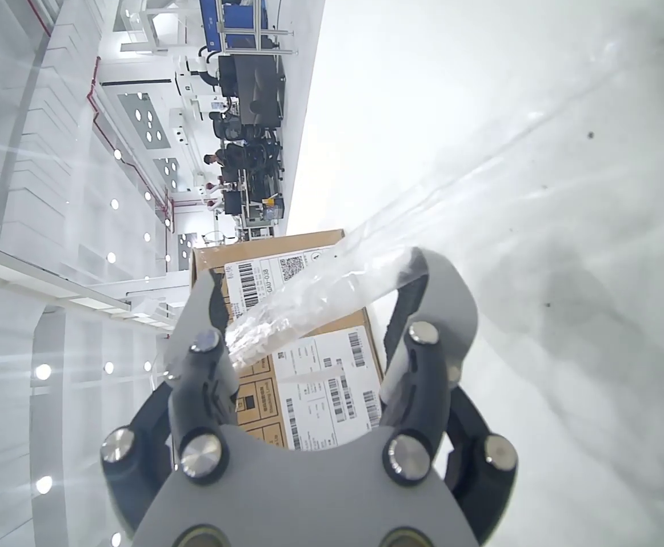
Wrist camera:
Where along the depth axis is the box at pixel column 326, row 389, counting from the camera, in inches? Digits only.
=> 9.6
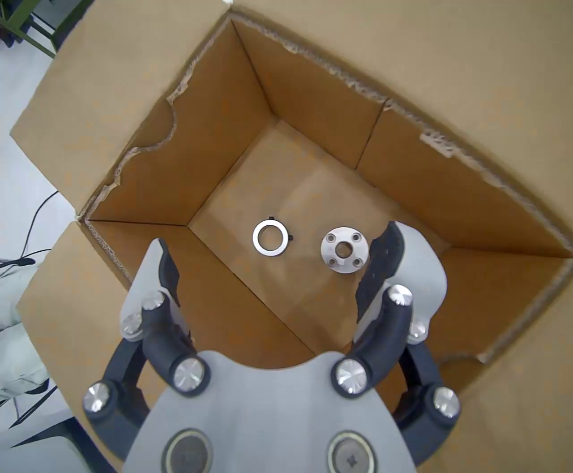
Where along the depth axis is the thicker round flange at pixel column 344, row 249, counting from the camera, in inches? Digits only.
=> 10.5
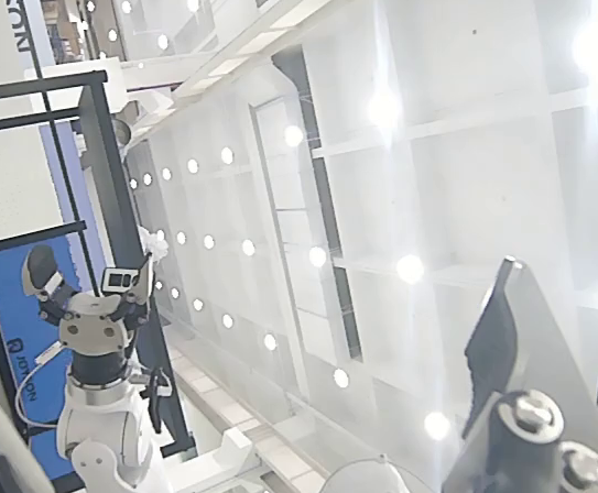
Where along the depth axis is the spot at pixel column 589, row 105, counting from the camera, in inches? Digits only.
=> 129.3
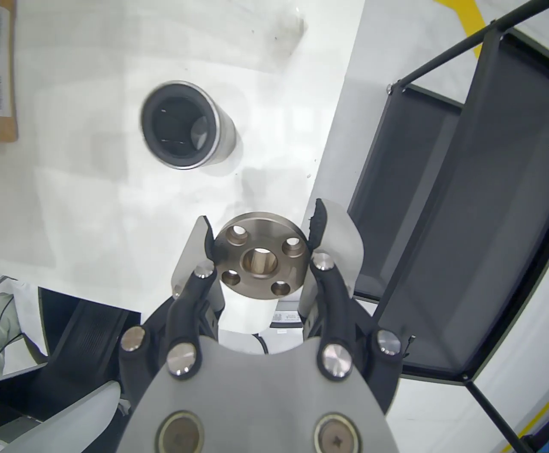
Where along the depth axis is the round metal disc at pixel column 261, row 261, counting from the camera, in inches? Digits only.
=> 4.7
